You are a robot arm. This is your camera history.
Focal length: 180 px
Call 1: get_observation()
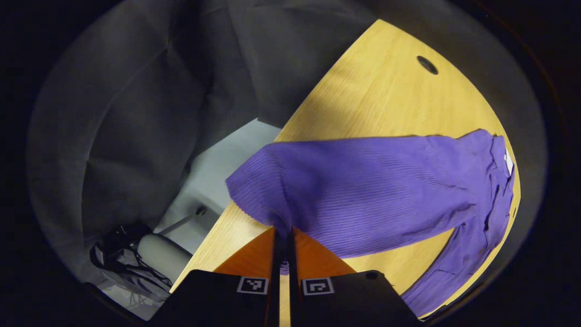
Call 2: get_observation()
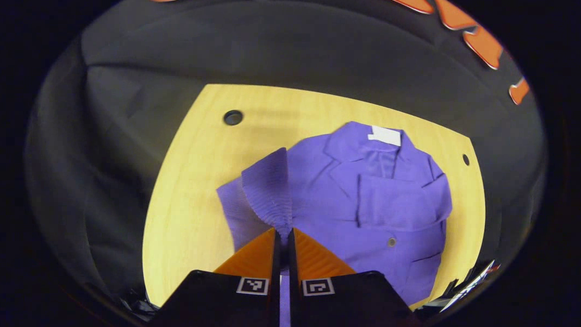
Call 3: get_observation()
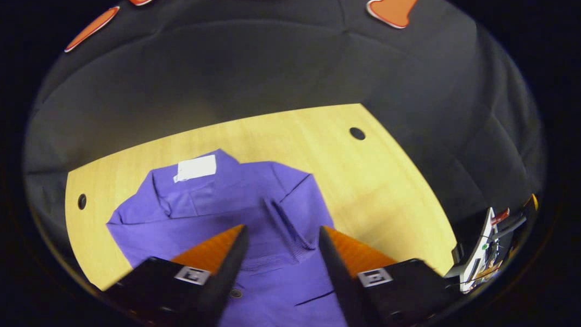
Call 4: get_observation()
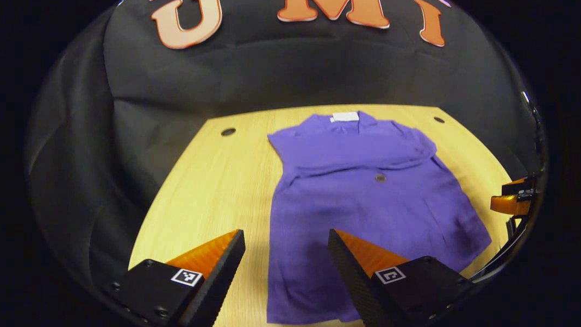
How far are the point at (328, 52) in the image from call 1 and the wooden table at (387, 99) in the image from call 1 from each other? ~0.448 meters
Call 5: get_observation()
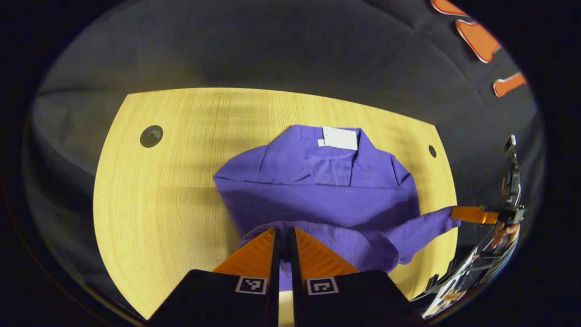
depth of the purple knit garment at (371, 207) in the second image ~0.346 meters
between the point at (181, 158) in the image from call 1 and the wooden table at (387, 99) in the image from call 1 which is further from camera the point at (181, 158) in the image from call 1
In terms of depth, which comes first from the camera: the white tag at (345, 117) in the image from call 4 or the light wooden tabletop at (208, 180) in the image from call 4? the light wooden tabletop
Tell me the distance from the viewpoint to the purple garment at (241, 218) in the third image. ~0.321 meters
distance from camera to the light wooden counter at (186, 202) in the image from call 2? ~0.325 meters
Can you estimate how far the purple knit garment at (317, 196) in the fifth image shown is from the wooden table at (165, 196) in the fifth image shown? ~0.282 meters
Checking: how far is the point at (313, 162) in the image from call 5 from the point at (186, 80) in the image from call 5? ~0.334 meters
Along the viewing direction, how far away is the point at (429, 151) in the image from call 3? ~0.594 meters
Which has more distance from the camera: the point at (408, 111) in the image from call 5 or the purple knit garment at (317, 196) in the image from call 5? the point at (408, 111) in the image from call 5
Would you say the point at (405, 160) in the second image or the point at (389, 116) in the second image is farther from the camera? the point at (389, 116) in the second image
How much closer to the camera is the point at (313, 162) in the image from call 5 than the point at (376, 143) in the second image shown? 0.090 meters
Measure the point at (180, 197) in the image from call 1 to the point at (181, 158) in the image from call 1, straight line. ~0.299 meters
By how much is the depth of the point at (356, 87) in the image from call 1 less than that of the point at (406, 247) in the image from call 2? 0.127 meters
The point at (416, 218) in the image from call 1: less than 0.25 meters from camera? yes
